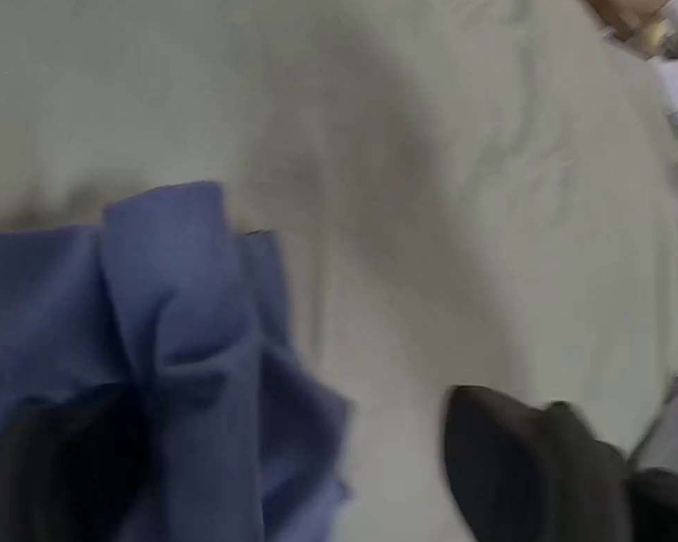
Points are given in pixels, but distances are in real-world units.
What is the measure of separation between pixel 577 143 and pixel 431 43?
160 mm

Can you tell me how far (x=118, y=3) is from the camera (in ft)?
0.549

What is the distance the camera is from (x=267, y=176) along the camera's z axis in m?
0.179

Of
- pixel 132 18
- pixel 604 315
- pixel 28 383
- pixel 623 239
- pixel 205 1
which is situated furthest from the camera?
pixel 623 239

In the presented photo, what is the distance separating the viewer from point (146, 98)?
16.4 centimetres

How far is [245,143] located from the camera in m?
0.179

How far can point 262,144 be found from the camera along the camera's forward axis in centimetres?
18.2

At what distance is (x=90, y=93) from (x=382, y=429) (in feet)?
0.697

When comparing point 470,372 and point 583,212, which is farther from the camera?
point 583,212

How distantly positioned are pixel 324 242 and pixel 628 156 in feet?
1.216

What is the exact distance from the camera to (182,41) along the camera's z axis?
17.8cm

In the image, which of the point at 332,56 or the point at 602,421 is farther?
the point at 602,421

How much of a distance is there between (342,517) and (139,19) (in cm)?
27.4

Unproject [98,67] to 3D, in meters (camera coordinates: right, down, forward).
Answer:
(-0.121, -0.101, 0.156)

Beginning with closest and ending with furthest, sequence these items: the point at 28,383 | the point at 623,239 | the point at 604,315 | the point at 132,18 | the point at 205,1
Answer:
the point at 28,383
the point at 132,18
the point at 205,1
the point at 604,315
the point at 623,239

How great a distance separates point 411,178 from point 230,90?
0.354 feet

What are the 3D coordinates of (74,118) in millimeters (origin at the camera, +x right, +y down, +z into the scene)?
(-123, -68, 147)

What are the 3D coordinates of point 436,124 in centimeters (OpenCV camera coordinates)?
(6.2, -8.9, 23.0)

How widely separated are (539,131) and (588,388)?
0.193 meters

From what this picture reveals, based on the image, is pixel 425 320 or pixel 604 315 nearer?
pixel 425 320

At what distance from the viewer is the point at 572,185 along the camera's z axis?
0.278 metres

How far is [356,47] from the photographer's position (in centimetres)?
22.2

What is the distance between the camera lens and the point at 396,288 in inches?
7.62
